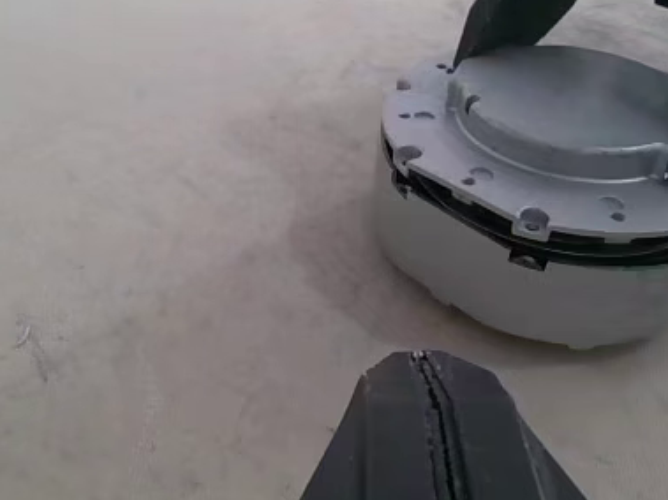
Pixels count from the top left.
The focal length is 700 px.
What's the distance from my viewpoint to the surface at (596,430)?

0.140 m

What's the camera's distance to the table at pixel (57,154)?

0.206 m

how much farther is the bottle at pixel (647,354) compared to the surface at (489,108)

no bottle visible

